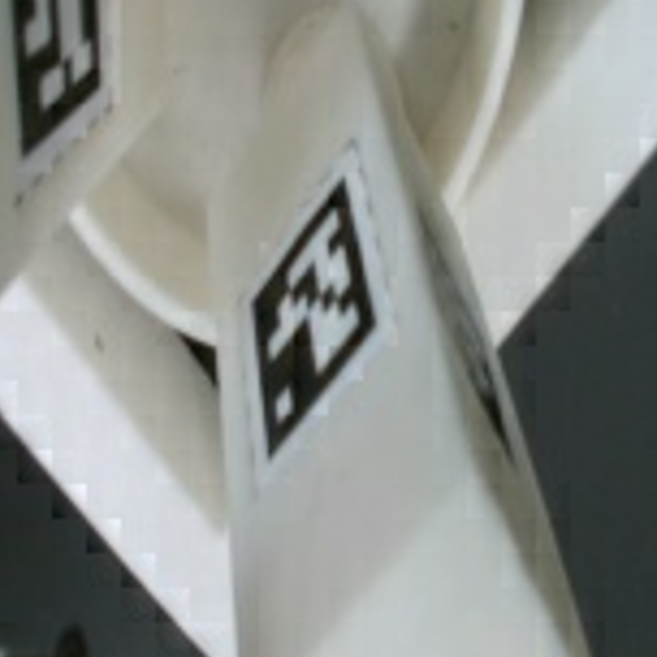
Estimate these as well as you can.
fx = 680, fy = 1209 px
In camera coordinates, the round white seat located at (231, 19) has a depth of one hundred forty-eight millimetres.
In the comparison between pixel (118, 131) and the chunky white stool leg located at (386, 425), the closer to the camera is the chunky white stool leg located at (386, 425).
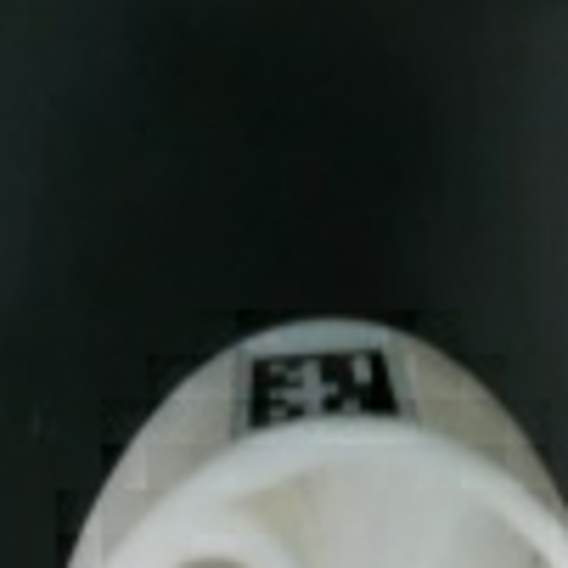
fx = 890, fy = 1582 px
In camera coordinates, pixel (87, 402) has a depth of one hundred forty-two millimetres.
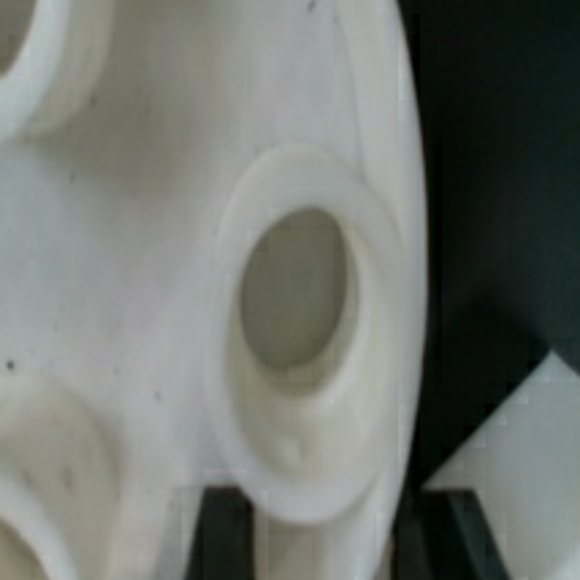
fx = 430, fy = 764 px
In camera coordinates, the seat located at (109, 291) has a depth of seventy-six millimetres.
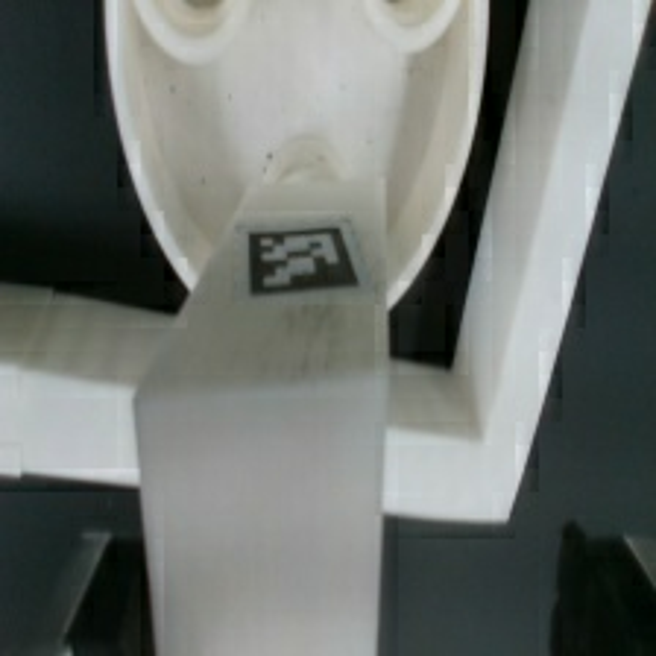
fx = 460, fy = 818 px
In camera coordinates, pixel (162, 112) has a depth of one hundred forty millimetres.
